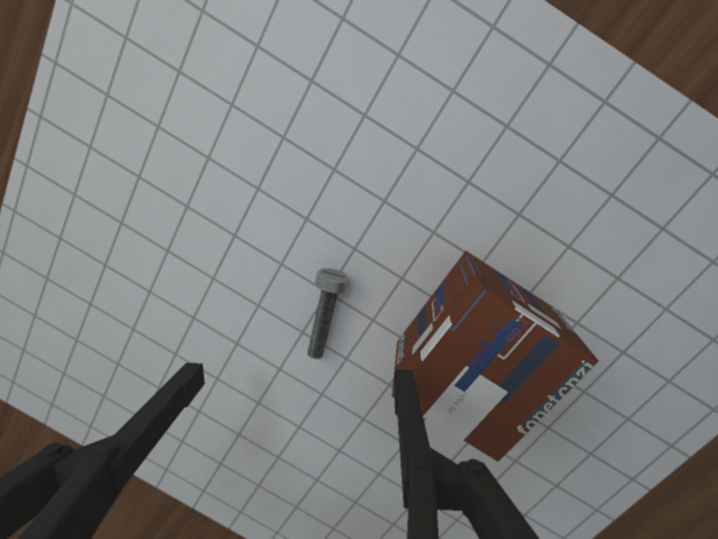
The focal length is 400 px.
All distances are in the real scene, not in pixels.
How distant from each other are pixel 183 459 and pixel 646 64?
0.367m

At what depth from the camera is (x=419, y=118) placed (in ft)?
0.668

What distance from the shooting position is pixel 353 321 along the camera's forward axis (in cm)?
24.3

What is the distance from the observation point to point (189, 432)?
0.942ft

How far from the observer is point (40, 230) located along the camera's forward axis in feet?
0.831

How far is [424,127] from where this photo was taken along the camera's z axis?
0.205 meters

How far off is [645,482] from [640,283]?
133 mm

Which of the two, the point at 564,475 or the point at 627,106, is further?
the point at 564,475

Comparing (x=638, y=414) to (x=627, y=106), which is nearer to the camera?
(x=627, y=106)

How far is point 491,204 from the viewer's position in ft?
0.694

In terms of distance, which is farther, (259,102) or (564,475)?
(564,475)

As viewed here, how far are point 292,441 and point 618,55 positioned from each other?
287 millimetres

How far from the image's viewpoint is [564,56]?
0.613ft

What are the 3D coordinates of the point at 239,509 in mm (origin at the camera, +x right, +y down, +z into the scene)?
(-90, 180, 303)

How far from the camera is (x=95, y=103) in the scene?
22.4cm

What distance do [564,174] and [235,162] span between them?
17.4cm

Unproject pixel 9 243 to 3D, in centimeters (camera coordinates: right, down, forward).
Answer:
(-22.3, -1.7, 25.9)
